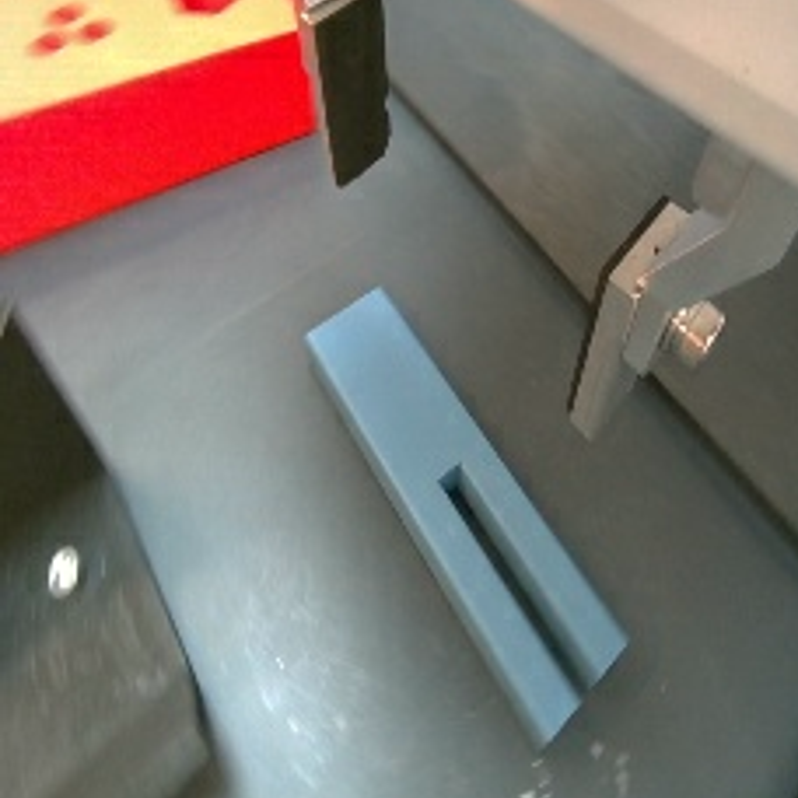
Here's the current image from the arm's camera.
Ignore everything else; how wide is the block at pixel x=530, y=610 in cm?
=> 4.1
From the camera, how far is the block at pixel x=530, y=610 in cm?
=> 20.0
